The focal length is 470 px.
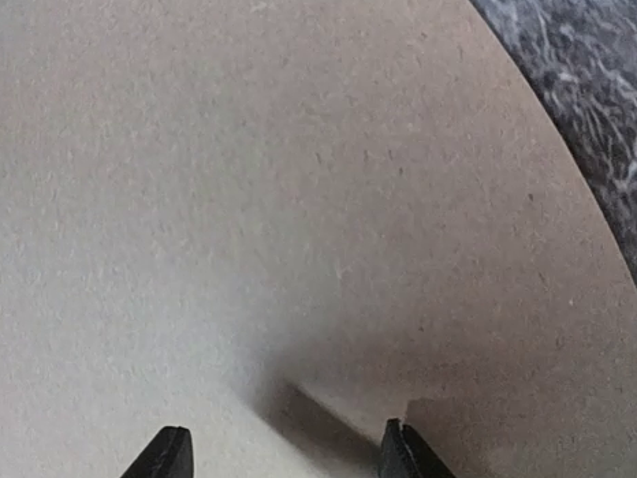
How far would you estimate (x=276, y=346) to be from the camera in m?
0.110

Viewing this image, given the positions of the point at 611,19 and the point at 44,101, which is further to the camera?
the point at 44,101

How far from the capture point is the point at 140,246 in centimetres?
12.2

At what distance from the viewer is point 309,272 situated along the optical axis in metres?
0.106

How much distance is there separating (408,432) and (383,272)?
34 mm

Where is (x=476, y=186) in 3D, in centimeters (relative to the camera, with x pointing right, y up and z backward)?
(3.3, 1.1, -9.3)

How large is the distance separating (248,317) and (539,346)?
6.7cm

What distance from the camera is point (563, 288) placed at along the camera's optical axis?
88 mm

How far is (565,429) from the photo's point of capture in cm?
8.8

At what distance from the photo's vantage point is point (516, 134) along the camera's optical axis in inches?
3.51

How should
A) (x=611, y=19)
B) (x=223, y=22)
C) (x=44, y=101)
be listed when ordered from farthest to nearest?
(x=44, y=101) → (x=223, y=22) → (x=611, y=19)

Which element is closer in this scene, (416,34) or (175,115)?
(416,34)

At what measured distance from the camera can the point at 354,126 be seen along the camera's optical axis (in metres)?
0.100

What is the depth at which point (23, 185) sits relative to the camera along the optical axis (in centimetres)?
13.9

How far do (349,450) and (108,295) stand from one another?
80mm

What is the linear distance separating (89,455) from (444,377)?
12.1 centimetres

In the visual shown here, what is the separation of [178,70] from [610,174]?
4.22 inches

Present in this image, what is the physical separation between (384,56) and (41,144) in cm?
11.4

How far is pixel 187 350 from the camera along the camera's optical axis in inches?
4.67

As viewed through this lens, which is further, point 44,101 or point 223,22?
point 44,101

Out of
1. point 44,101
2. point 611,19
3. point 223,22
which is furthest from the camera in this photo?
point 44,101

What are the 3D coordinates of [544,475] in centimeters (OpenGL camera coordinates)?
(5.2, -5.5, -9.0)

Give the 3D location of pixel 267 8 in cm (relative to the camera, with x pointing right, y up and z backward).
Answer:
(-1.2, 5.7, -10.5)
